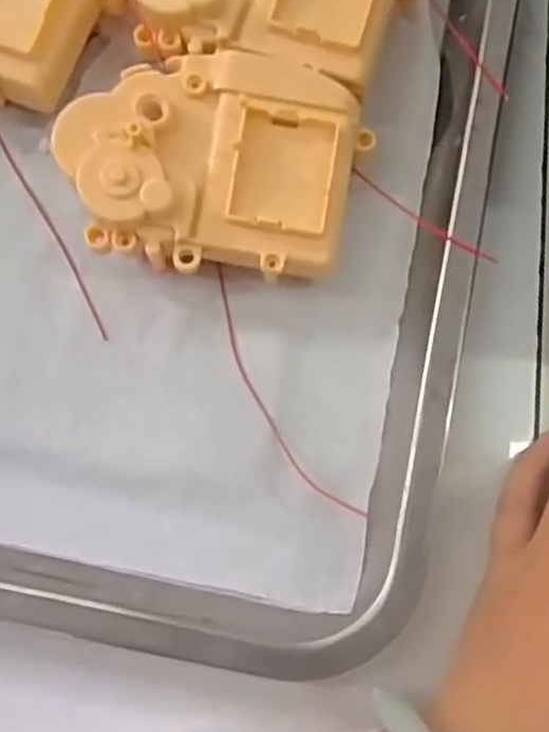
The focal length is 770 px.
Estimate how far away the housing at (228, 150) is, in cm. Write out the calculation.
Edge pixels: (50, 140), (369, 140)
True size ≈ 10.9 cm
Size in pixels = 369 - 50 = 319 px
Distance = focal length × true size / size in pixels = 770 × 10.9 / 319 = 26.3 cm
